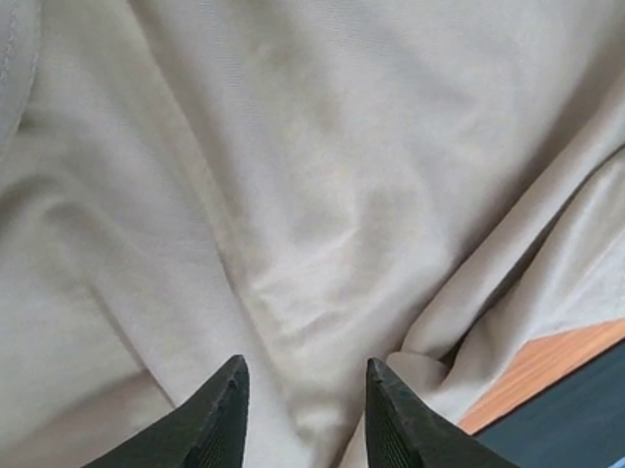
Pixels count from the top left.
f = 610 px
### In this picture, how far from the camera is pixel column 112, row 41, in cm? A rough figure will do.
Approx. 17 centimeters

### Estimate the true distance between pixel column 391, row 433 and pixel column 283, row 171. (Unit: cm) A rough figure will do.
Approx. 12 centimeters

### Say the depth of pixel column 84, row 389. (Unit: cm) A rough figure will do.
Approx. 21 centimeters

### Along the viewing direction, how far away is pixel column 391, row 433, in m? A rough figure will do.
Approx. 0.10 meters

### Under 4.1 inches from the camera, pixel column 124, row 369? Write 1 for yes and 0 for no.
0

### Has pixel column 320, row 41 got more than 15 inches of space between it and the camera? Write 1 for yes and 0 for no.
0

